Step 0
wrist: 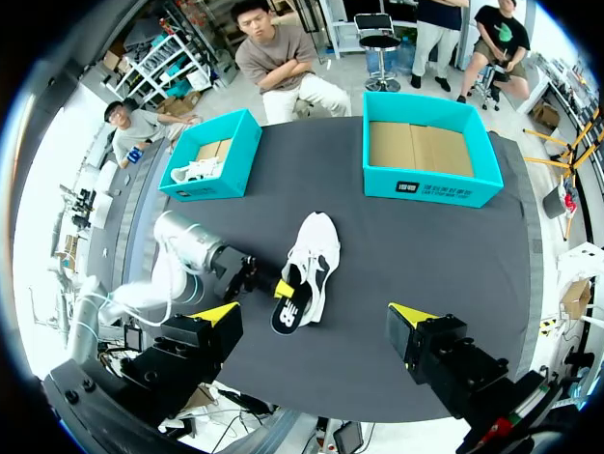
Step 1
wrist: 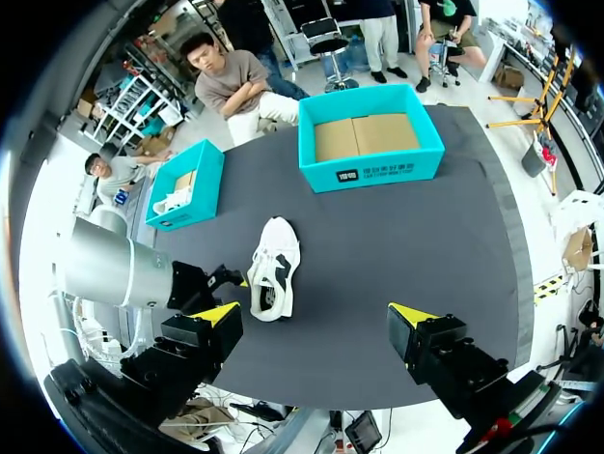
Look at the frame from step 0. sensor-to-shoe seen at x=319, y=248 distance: 18.6 inches
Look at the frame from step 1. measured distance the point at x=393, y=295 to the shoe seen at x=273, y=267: 12.3 inches
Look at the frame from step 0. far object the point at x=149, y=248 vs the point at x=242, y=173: the point at x=149, y=248
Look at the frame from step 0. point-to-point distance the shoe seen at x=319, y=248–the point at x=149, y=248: 34.4 inches
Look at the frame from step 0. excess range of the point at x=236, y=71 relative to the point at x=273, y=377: 85.6 inches
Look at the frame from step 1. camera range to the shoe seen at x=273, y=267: 19.7 inches
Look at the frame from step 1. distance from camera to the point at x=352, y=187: 22.7 inches
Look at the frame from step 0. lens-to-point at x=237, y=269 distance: 15.5 inches
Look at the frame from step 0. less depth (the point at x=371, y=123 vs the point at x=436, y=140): the point at x=436, y=140
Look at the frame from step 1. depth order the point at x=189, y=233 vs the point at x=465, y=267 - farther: the point at x=189, y=233
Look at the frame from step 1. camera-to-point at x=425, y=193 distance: 19.5 inches
